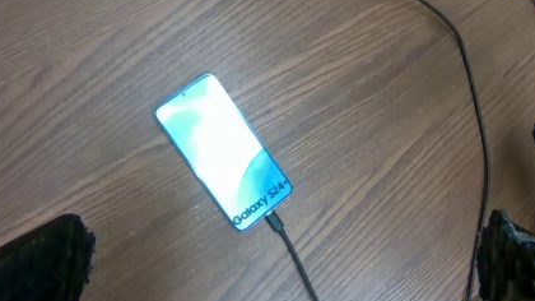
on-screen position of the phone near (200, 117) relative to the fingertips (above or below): above
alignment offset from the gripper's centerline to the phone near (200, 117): left 0.10 meters, down 0.15 meters
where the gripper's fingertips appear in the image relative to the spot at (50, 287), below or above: above
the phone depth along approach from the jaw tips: 0.31 meters
